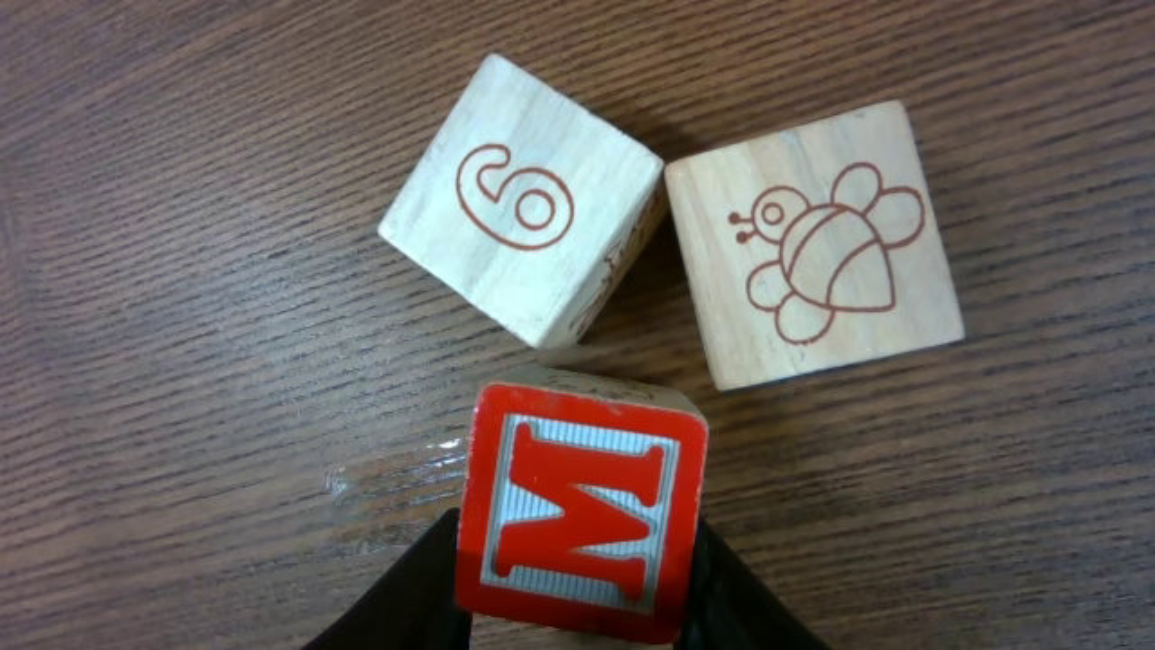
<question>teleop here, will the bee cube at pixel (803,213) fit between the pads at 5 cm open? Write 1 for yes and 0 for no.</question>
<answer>1</answer>
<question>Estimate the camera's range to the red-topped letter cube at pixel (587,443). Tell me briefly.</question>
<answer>Roughly 7.5 cm from the viewpoint.</answer>
